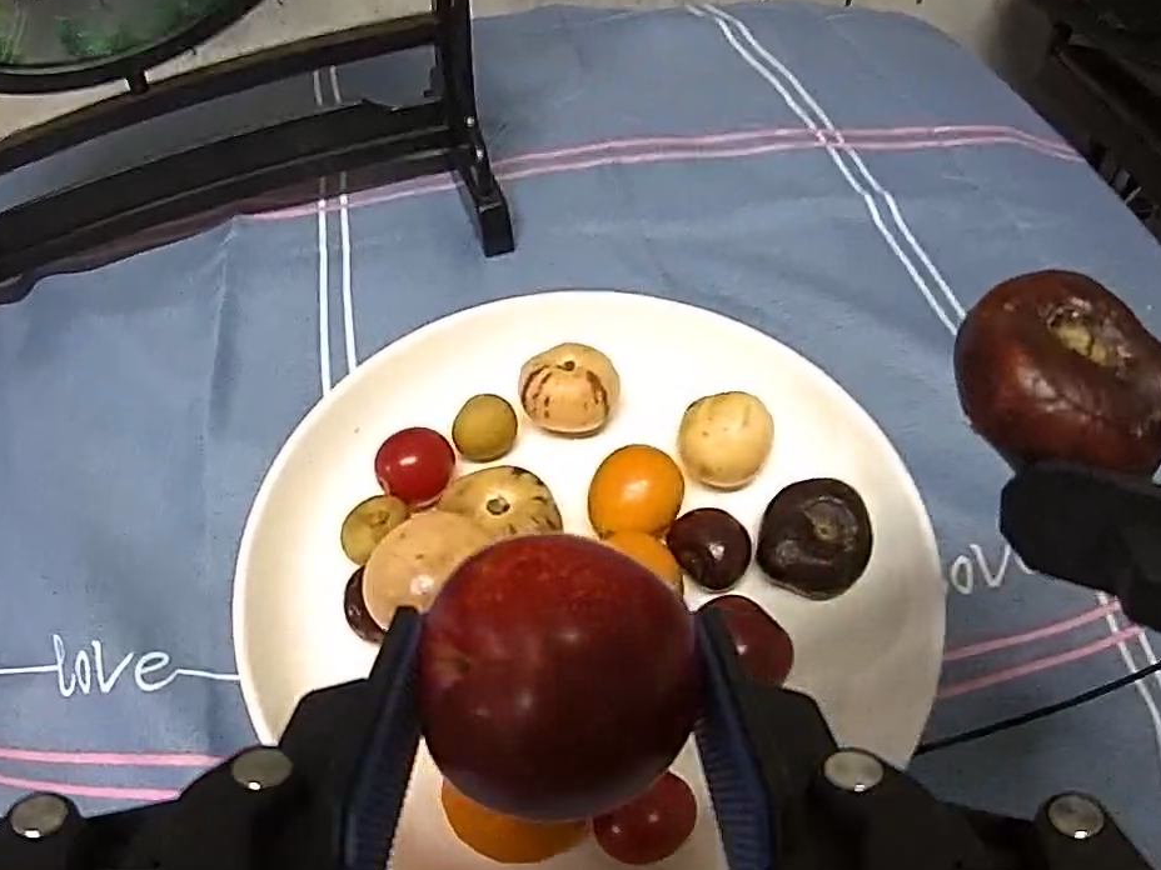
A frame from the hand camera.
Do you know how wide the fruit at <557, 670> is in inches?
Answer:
1.5 inches
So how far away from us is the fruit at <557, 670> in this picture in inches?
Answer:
Around 3.6 inches.
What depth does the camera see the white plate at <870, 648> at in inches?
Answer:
Its depth is about 10.1 inches.
